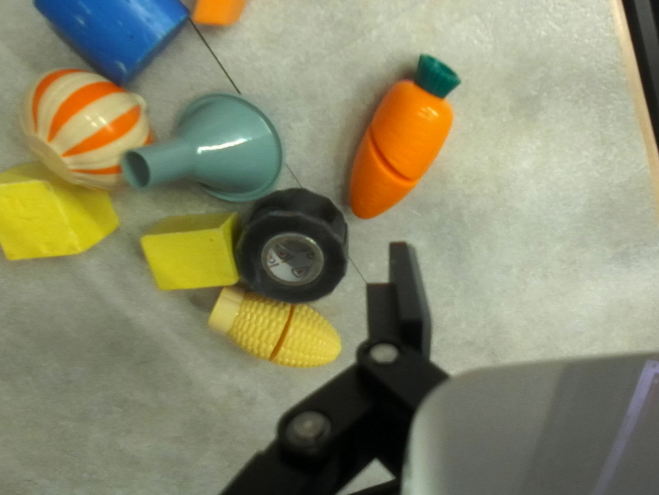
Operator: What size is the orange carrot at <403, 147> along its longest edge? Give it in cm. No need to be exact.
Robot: 8
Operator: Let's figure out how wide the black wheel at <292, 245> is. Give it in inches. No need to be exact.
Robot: 2
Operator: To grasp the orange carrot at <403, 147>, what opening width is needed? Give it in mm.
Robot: 34
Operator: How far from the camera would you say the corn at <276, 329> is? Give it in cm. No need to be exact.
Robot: 27
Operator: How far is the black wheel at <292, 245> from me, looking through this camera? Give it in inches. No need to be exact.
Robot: 10
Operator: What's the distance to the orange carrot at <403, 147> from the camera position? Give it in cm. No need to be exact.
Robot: 22
